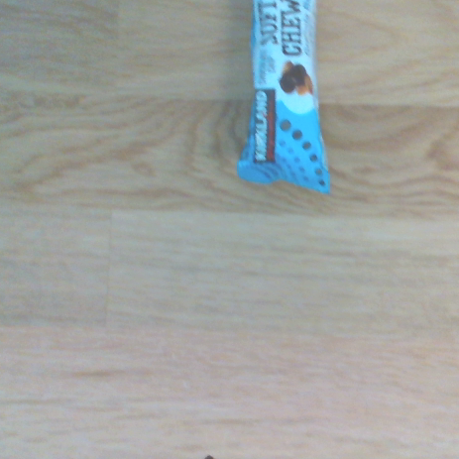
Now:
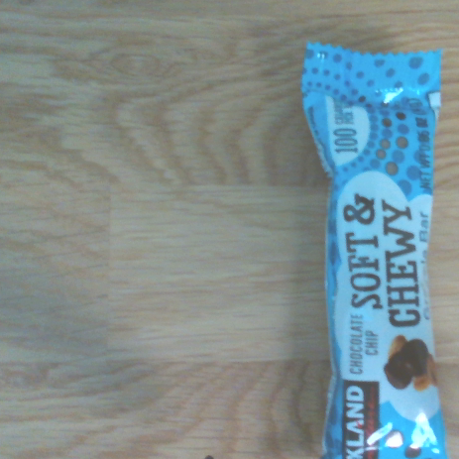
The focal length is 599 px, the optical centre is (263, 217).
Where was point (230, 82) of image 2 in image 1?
out of view
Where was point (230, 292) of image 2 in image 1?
[192, 57]
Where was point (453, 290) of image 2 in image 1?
[335, 58]
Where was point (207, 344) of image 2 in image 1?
[178, 87]
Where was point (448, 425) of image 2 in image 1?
[329, 140]
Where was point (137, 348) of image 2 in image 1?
[134, 88]
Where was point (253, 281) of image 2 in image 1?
[207, 50]
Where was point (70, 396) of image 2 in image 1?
[93, 114]
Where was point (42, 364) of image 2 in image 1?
[76, 95]
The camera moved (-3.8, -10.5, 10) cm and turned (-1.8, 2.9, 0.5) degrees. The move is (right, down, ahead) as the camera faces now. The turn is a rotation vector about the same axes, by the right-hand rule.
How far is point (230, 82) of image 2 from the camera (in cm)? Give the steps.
Same point in image 1: out of view, so can't triangulate
Depth by eye ≈ 18.0 cm
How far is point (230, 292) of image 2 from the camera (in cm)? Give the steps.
Same point in image 1: (192, 57)
Lens distortion: small
Without the rotation = (192, 57) rotated by (1.8, -2.9, -0.5) degrees = (159, 36)
Parallax in y = 36 − 292 = -256 px
Pixels from centre = 36 − 217 = -181 px
Depth = (focal length × move down − pixels from centre × move ahead) / parallax = (599 × (-10.5) − (-181) × 10) / (-256) = (-6289.5 − (-1810)) / (-256) = -4479.5 / (-256) = 17.5 cm
